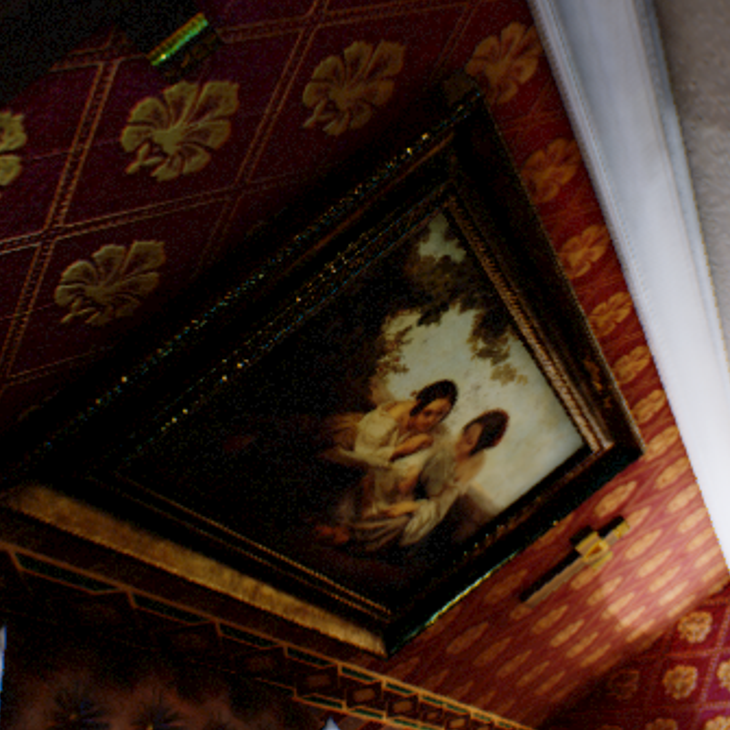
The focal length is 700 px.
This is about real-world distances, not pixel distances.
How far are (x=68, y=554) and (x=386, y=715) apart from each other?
91.5 inches

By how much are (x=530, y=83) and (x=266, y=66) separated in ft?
2.13

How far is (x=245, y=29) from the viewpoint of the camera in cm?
123

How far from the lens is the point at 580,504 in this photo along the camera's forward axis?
10.3 feet

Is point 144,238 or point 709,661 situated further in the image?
point 709,661

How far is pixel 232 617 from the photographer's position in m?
2.46

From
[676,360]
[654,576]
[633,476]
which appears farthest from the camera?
[654,576]

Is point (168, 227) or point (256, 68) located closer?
point (256, 68)

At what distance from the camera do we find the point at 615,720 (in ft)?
16.4

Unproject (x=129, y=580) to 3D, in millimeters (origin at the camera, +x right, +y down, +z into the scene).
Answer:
(-672, 606, 2097)

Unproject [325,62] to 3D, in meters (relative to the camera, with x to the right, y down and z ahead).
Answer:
(-0.08, -0.60, 1.33)

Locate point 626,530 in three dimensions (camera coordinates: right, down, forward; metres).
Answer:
(1.29, 0.79, 3.47)

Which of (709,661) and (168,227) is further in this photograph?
(709,661)

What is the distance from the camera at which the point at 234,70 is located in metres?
1.27

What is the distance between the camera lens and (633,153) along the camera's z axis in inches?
70.1

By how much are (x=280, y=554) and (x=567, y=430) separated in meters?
1.14

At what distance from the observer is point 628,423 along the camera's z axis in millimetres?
2639

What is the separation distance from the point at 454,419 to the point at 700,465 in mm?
1773

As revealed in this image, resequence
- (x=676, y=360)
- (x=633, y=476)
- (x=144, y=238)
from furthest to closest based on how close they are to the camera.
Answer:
(x=633, y=476), (x=676, y=360), (x=144, y=238)

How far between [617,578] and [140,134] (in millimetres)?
3624

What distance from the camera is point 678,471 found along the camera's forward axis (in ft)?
11.2

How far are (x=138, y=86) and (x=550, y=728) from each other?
528cm

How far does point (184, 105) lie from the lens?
1.27m
